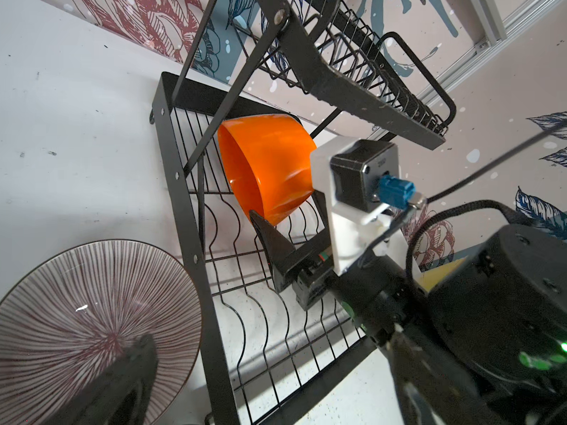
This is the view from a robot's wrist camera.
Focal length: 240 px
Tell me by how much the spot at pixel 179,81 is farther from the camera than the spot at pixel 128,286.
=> Approx. 8.3 centimeters
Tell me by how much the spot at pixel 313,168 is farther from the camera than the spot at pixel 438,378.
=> Approx. 8.4 centimeters
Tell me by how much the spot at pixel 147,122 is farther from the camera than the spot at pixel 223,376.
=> Approx. 14.6 centimeters
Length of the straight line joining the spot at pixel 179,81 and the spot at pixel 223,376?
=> Approx. 29.0 centimeters
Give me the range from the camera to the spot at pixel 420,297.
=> Approx. 18.1 centimeters
